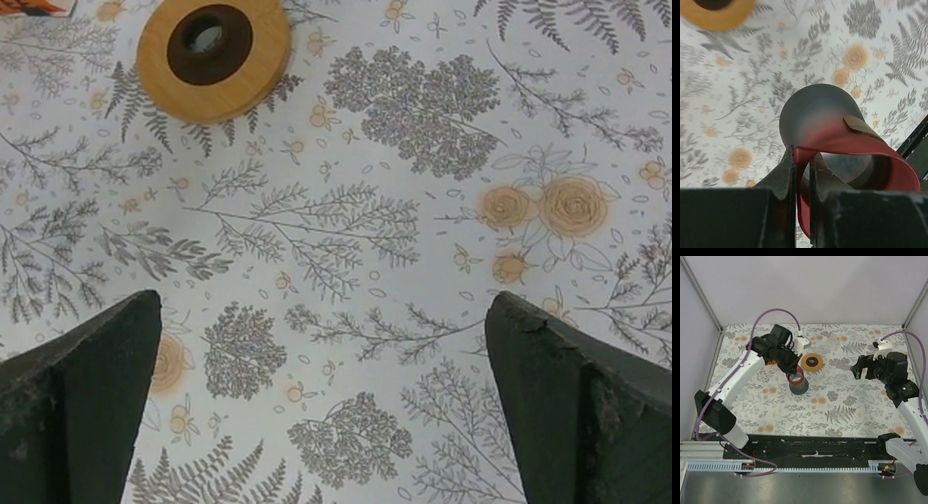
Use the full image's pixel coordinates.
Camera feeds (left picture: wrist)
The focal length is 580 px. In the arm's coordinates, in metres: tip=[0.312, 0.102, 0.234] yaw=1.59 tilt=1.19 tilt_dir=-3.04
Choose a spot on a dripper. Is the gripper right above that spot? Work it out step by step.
Dripper: pixel (214, 48)
Spot straight below the gripper: (395, 366)
Error right in the image ≈ -0.120 m
Error up in the image ≈ 0.232 m
Image right, in the arm's axes = (cos(yaw), sin(yaw)) = (cos(1.59), sin(1.59)) = (-0.019, 1.000)
Image up, in the arm's axes = (-sin(yaw), cos(yaw)) = (-1.000, -0.019)
Move = error right × image right + error up × image up = -0.120 × (-0.019, 1.000) + 0.232 × (-1.000, -0.019) = (-0.230, -0.124) m
Goal = tip + move = (0.312, 0.102) + (-0.230, -0.124) = (0.082, -0.022) m
Length of the move = √((-0.230)² + (-0.124)²) = 0.261 m
Lined up (within 0.02 m)? 0.261 ≥ 0.02, so no
